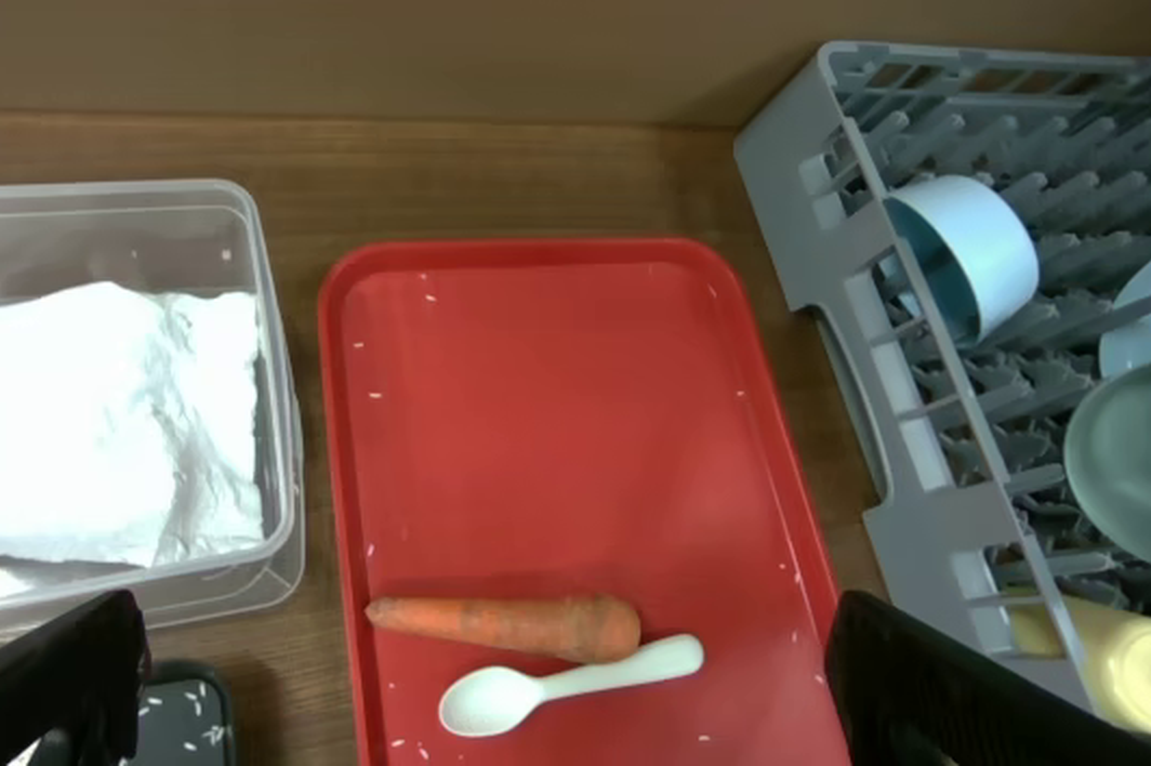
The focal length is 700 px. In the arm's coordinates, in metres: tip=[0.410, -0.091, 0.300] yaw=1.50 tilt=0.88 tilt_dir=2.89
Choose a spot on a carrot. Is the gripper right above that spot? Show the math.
Carrot: at (574, 628)
Where the gripper would land: (367, 664)
Gap right in the image: about 0.105 m
Gap up in the image: about 0.018 m
Image right, in the arm's axes = (cos(yaw), sin(yaw)) = (cos(1.50), sin(1.50)) = (0.071, 0.997)
Image up, in the arm's axes = (-sin(yaw), cos(yaw)) = (-0.997, 0.071)
Move = gap right * image right + gap up * image up = 0.105 * (0.071, 0.997) + 0.018 * (-0.997, 0.071) = (-0.010, 0.106) m
Target = tip + move = (0.410, -0.091) + (-0.010, 0.106) = (0.400, 0.015) m
Distance to move = sqrt((-0.010)^2 + 0.106^2) = 0.106 m
Lined up (within 0.02 m)? 0.106 >= 0.02, so no
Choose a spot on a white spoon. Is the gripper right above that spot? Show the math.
White spoon: at (494, 697)
Where the gripper would land: (367, 664)
Gap right in the image: about 0.067 m
Gap up in the image: about -0.016 m
Image right, in the arm's axes = (cos(yaw), sin(yaw)) = (cos(1.50), sin(1.50)) = (0.071, 0.997)
Image up, in the arm's axes = (-sin(yaw), cos(yaw)) = (-0.997, 0.071)
Move = gap right * image right + gap up * image up = 0.067 * (0.071, 0.997) + (-0.016) * (-0.997, 0.071) = (0.021, 0.066) m
Target = tip + move = (0.410, -0.091) + (0.021, 0.066) = (0.431, -0.025) m
Distance to move = sqrt(0.021^2 + 0.066^2) = 0.069 m
Lined up (within 0.02 m)? 0.069 >= 0.02, so no
